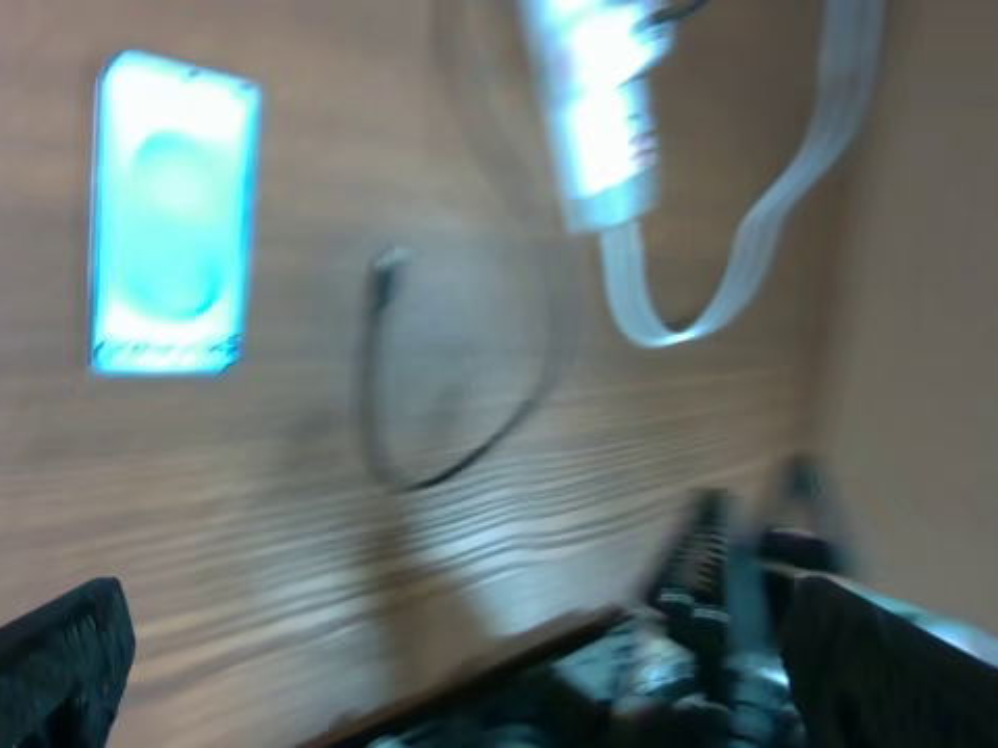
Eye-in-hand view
[request] Is the phone @ (171, 215) found on the right side of the jaws from the camera's view?
[reply] No.
[request] What advance is still needed to bring the fingertips level with the phone @ (171, 215)? (in centimetres)
[reply] ~26.4 cm.
